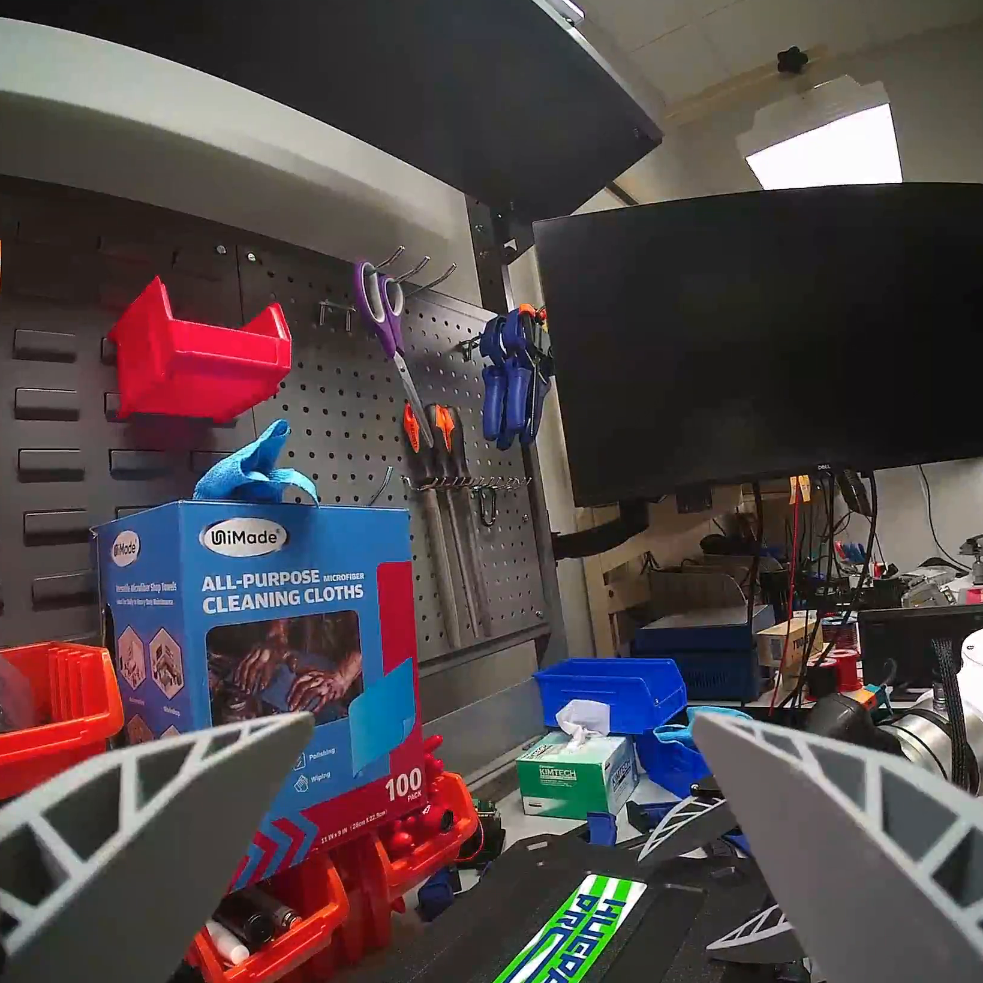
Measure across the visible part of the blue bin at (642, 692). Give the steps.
Actual size: about 20.1 cm
Edge pixels: (540, 695), (686, 697)
Size in the image = sqrt((686 - 540)^2 + (697 - 695)^2) = 146 px
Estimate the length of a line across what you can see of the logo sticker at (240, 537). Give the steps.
Actual size: about 5.4 cm
Edge pixels: (199, 537), (288, 537)
Size in the image = 288 - 199 = 89 px
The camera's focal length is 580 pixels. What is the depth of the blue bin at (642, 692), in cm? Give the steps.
Depth = focal length * actual size / size in the image = 580 * 20.1 / 146 = 79.8 cm
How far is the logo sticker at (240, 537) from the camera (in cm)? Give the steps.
Depth = focal length * actual size / size in the image = 580 * 5.4 / 89 = 35.2 cm
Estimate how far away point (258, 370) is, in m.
0.444
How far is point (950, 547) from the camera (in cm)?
194.7
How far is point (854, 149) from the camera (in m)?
0.944
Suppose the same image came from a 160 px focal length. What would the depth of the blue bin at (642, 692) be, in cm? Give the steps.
Depth = focal length * actual size / size in the image = 160 * 20.1 / 146 = 22.0 cm
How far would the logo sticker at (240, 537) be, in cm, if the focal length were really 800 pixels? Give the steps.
Depth = focal length * actual size / size in the image = 800 * 5.4 / 89 = 48.5 cm
